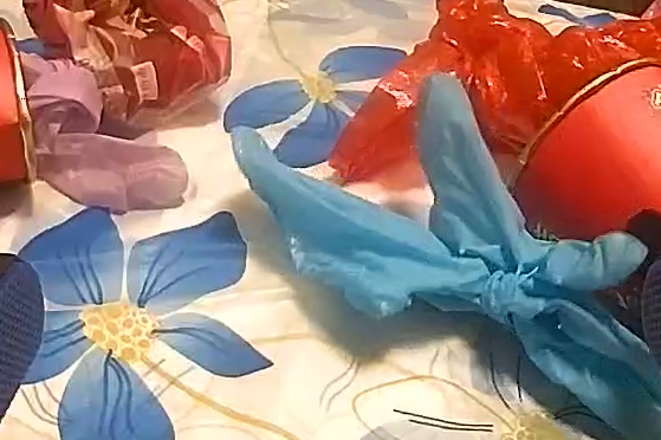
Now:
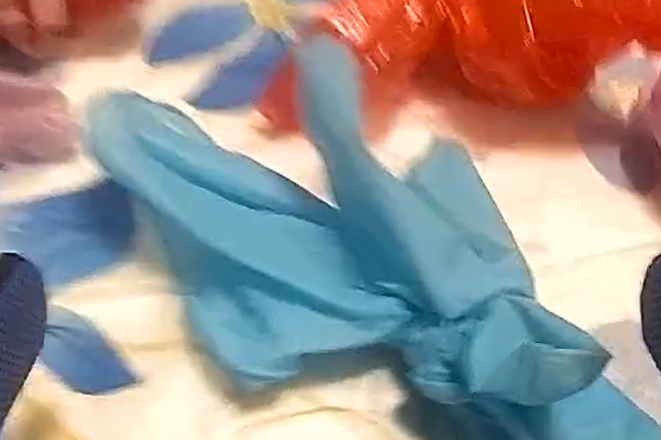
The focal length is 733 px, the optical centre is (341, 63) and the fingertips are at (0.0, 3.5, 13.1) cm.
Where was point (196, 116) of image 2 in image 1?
[286, 166]
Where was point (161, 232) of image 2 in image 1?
[284, 241]
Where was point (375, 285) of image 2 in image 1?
[467, 251]
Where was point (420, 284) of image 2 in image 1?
[505, 243]
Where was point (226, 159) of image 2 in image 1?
[328, 186]
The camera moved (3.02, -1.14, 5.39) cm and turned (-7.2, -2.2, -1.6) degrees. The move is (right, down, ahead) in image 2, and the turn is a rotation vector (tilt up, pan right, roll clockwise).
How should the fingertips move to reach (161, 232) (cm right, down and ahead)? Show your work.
In image 1: (284, 241)
Lens distortion: small
Corrected for the turn = (284, 241) rotated by (7.2, 2.2, 1.6) degrees = (310, 144)
Disparity in x = 310 - 161 = 149 px
Pixels from centre = 310 - 341 = -31 px
Depth = (focal length * move right - pixels from centre * move ahead) / disparity = (733 * 3.02 - (-31) * 5.39) / 149 = (2213.66 - (-167.09)) / 149 = 2380.75 / 149 = 16.0 cm
Right of the camera: about -4.1 cm
Down from the camera: about 3.8 cm
From the fingertips = (right, down, depth) - fingertips = (-4.1, 3.8, 16.0) - (0.0, 3.5, 13.1) = (-4.1, 0.3, 2.9) cm
Between the fingers? no
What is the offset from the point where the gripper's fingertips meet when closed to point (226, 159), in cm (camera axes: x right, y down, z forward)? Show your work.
In image 1: (328, 186)
Lens distortion: small
Corrected for the turn = (328, 186) rotated by (7.2, 2.2, 1.6) degrees = (354, 93)
Disparity in x = 354 - 226 = 128 px
Pixels from centre = 354 - 341 = 13 px
Depth = (focal length * move right - pixels from centre * move ahead) / disparity = (733 * 3.02 - 13 * 5.39) / 128 = (2213.66 - 70.07) / 128 = 2143.59 / 128 = 16.7 cm
Right of the camera = (x - centre x) * depth / focal length = (226 - 341) * 16.7 / 733 = -2.6 cm
Down from the camera = (y - centre y) * depth / focal length = (159 - 63) * 16.7 / 733 = 2.2 cm
From the fingertips = (right, down, depth) - fingertips = (-2.6, 2.2, 16.7) - (0.0, 3.5, 13.1) = (-2.6, -1.3, 3.6) cm
Between the fingers? no
